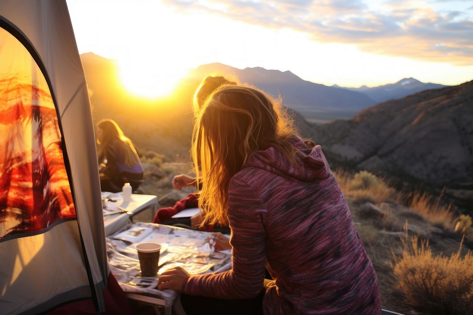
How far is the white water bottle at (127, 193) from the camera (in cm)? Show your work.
Endpoints: (127, 182), (127, 201)
Real span: about 17.2 cm
Apparent span = 201 - 182 = 19 px
Focal length: about 360 px
Distance from the camera = focal length * real span / apparent span = 360 * 17.2 / 19 = 325.9 cm
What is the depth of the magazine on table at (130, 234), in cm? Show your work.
Endpoints: (112, 238), (152, 229)
Real span: about 25.2 cm
Apparent span = sqrt((152 - 112)^2 + (238 - 229)^2) = 41 px
Distance from the camera = focal length * real span / apparent span = 360 * 25.2 / 41 = 221.3 cm
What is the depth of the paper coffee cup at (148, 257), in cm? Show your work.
Endpoints: (148, 242), (148, 276)
Real span: about 16.5 cm
Apparent span = 276 - 242 = 34 px
Distance from the camera = focal length * real span / apparent span = 360 * 16.5 / 34 = 174.7 cm
